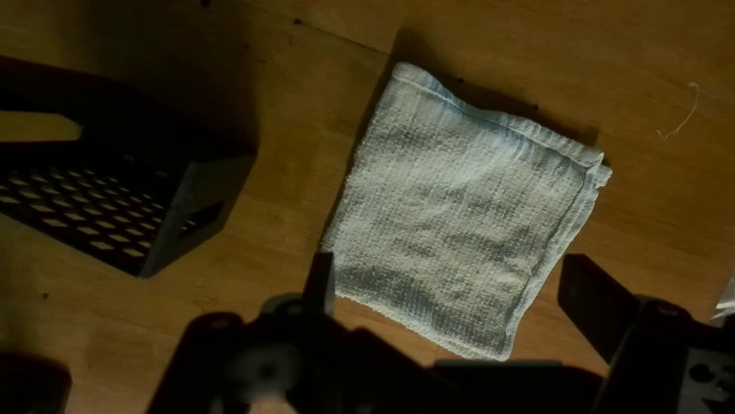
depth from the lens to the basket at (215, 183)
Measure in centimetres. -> The basket at (215, 183) sits about 29.6cm away.
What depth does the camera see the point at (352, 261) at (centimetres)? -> 37.4cm, roughly.
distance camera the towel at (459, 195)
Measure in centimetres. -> 35.9cm, roughly.
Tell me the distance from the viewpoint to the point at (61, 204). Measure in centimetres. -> 27.1cm.
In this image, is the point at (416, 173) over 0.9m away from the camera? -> No
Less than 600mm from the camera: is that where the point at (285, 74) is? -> Yes
